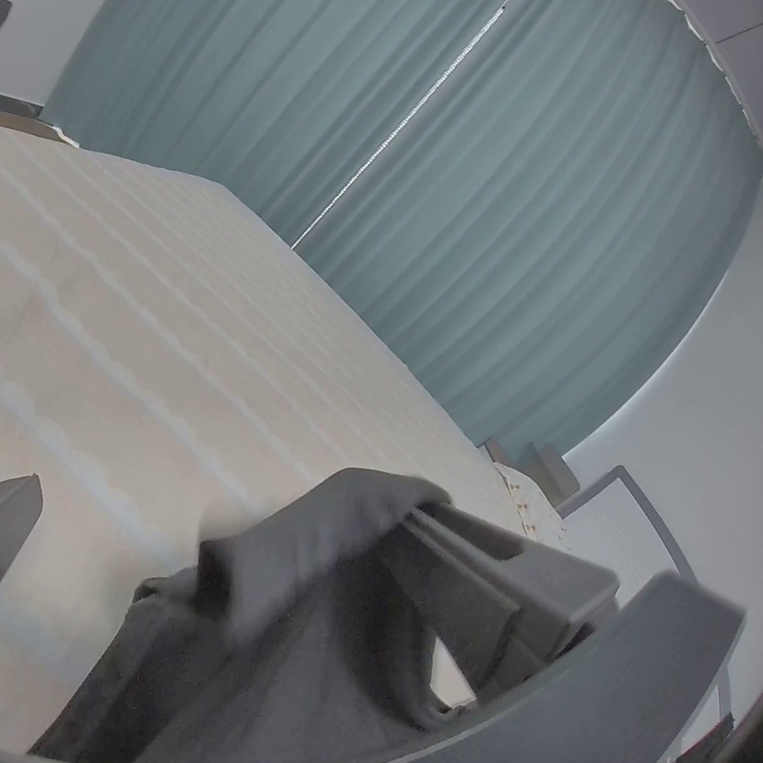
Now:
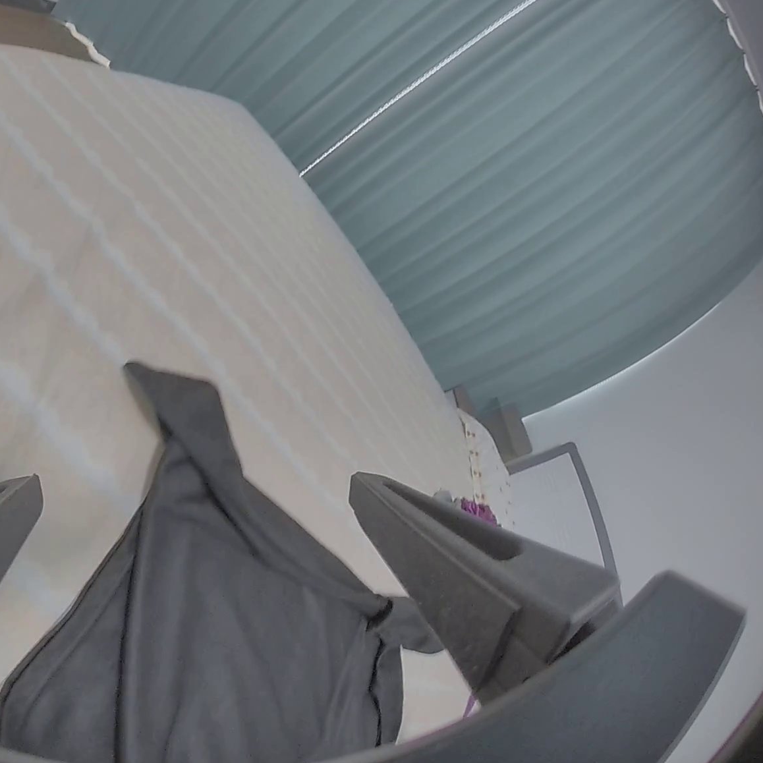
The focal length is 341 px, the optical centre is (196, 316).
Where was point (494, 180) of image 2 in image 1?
[484, 218]
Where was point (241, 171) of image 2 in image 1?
[225, 241]
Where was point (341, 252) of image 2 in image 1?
[344, 317]
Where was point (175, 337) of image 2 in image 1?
[145, 420]
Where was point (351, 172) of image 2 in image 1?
[340, 238]
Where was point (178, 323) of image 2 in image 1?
[149, 401]
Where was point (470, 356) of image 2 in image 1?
[495, 404]
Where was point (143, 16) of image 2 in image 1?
[124, 113]
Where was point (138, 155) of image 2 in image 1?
[105, 222]
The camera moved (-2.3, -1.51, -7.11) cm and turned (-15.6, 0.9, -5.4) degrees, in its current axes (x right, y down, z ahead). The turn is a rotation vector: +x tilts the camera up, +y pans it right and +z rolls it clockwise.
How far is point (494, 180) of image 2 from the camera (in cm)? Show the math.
Same point in image 1: (484, 218)
Lens distortion: too large to triangulate
Depth ≈ 102.1 cm
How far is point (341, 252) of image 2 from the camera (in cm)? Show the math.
Same point in image 1: (344, 317)
Lens distortion: too large to triangulate
Depth ≈ 94.1 cm
